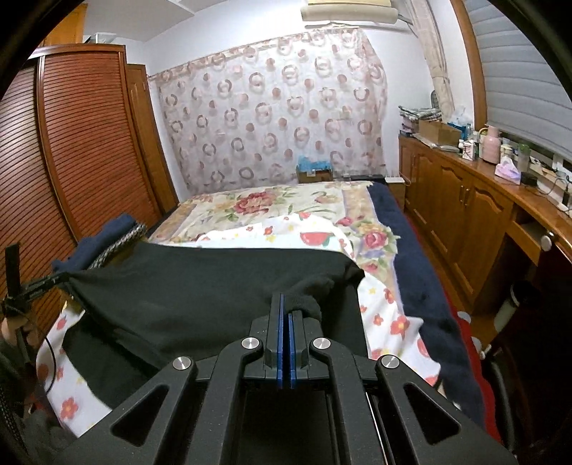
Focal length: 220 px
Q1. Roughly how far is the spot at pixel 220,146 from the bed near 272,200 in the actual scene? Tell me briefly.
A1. Looks like 3.6 feet.

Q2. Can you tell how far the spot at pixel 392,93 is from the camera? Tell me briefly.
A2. About 4.9 feet.

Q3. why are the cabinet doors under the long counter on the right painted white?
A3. they aren't white, they're brown wood.

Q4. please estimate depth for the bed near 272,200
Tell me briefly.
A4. Depth: 4.4 feet.

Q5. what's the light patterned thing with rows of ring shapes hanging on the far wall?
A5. it looks like a curtain.

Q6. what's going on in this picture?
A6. it's a bedroom with dark cloth spread over a floral bed, a wooden counter with cabinets along the right, and dark gripper-like hardware in the foreground.

